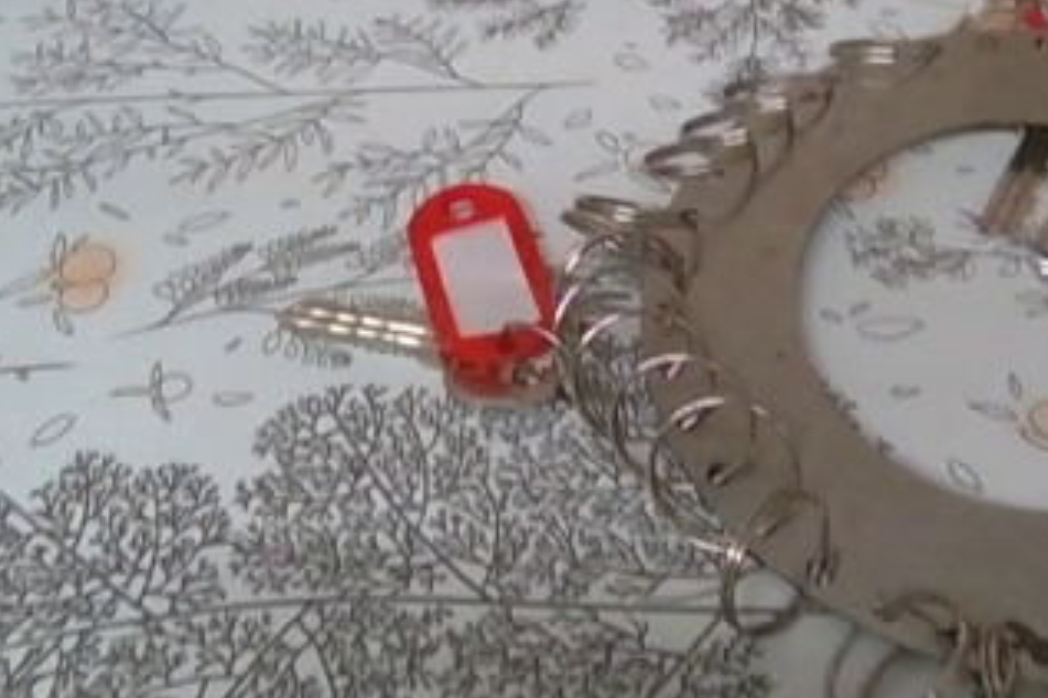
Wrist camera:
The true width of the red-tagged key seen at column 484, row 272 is 2.3 cm.
